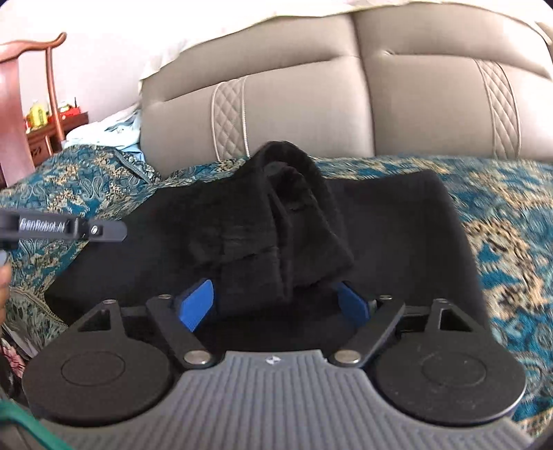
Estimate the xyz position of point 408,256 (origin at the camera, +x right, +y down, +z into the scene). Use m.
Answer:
(0.100, 0.028, 0.173)

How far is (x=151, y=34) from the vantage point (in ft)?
2.818

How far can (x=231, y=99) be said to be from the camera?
0.580 m

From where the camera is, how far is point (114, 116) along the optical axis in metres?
0.817

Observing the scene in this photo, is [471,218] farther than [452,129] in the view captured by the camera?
No

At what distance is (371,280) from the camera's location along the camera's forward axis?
0.554ft

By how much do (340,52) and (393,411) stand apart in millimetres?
671

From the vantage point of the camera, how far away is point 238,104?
0.575 metres

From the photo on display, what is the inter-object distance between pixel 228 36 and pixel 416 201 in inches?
25.69

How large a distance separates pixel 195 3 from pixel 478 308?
1.097 metres

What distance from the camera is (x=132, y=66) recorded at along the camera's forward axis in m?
0.953

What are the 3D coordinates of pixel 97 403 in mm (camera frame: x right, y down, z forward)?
(-36, 38, 33)

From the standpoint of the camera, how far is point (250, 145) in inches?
23.14

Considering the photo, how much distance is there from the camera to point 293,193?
0.237m

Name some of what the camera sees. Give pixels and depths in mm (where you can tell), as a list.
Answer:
- patterned bed cover (511, 249)
- sofa-like headboard (297, 103): 541 mm

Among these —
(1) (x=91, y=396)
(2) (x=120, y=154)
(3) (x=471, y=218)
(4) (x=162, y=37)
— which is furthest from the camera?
(4) (x=162, y=37)

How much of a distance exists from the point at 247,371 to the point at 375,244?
0.167 meters

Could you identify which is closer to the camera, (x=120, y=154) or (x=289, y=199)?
(x=289, y=199)
